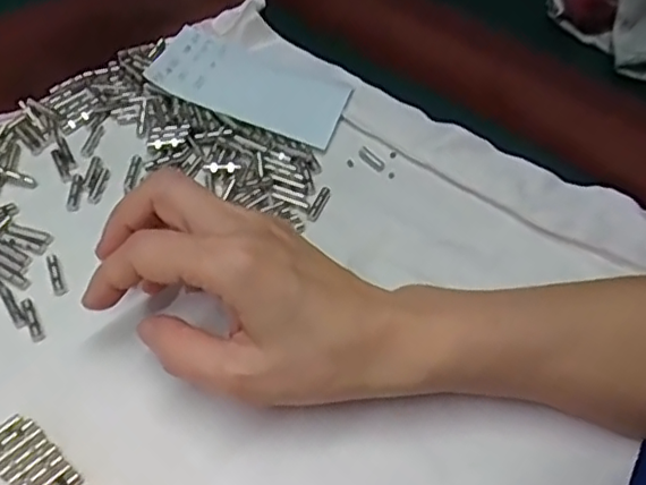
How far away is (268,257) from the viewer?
24.9 centimetres

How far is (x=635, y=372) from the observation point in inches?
10.41

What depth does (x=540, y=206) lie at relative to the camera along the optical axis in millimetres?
355

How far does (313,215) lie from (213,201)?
8.4 centimetres

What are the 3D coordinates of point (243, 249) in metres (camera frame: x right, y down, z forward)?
(-0.029, 0.003, 0.246)

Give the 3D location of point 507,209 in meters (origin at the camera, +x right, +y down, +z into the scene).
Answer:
(0.094, -0.017, 0.350)

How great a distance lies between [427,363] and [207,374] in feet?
0.266

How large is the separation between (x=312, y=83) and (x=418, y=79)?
0.067m

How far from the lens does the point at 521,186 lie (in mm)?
363

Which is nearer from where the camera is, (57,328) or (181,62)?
(57,328)

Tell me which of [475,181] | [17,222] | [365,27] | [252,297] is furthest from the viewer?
[365,27]

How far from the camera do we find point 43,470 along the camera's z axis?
0.261 metres

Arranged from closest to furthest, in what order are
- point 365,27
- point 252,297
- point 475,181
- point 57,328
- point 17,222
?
point 252,297 → point 57,328 → point 17,222 → point 475,181 → point 365,27

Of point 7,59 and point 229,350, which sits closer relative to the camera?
point 229,350

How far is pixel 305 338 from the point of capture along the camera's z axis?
24.8 centimetres

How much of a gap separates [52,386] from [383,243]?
16.3cm

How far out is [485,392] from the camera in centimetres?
26.9

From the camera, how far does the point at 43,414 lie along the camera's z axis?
0.904 feet

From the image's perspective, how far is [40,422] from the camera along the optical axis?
0.897 feet

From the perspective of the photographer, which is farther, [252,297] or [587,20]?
[587,20]

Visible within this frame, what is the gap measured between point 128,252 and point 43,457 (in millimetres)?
87

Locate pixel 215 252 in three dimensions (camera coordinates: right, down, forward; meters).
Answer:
(-0.038, 0.003, 0.246)

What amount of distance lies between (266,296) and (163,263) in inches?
1.56
